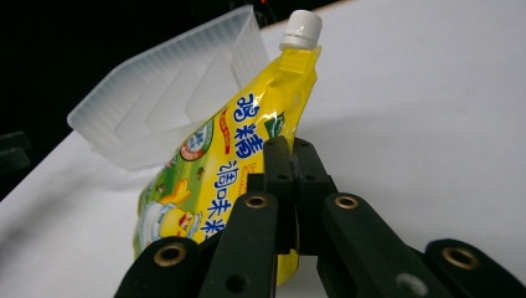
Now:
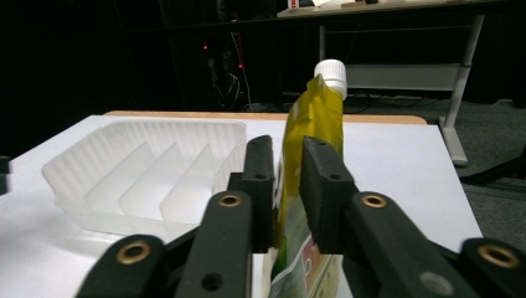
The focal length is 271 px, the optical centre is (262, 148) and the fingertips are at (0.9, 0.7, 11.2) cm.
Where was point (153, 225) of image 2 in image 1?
[182, 131]
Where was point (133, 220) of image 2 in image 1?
[163, 135]
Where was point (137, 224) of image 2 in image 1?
[167, 138]
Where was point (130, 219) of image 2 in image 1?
[160, 135]
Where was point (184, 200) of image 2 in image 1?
[206, 98]
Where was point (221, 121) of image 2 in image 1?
[222, 18]
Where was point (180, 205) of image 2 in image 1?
[204, 103]
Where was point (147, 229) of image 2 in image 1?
[178, 140]
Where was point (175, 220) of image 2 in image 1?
[202, 118]
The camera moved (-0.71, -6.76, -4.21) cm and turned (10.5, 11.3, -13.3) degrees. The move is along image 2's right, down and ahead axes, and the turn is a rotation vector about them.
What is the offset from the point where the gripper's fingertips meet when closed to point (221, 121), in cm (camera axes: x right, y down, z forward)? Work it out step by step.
Same point in image 1: (222, 18)
Lens distortion: small
Without the rotation = (222, 18) rotated by (-10.5, -11.3, 13.3) degrees = (195, 59)
Parallax in y = 59 - 121 = -62 px
Pixels from centre = 59 - 148 = -89 px
Depth = (focal length * move down - pixels from centre * move ahead) / parallax = (271 * (-6.76) - (-89) * (-4.21)) / (-62) = (-1831.96 - 374.69) / (-62) = -2206.65 / (-62) = 35.6 cm
Right of the camera = (x - centre x) * depth / focal length = (221 - 262) * 35.6 / 271 = -5.4 cm
Down from the camera = (y - centre y) * depth / focal length = (121 - 148) * 35.6 / 271 = -3.5 cm
From the fingertips = (right, down, depth) - fingertips = (-5.4, -3.5, 35.6) - (0.9, 0.7, 11.2) = (-6.3, -4.2, 24.4) cm
Between the fingers? no
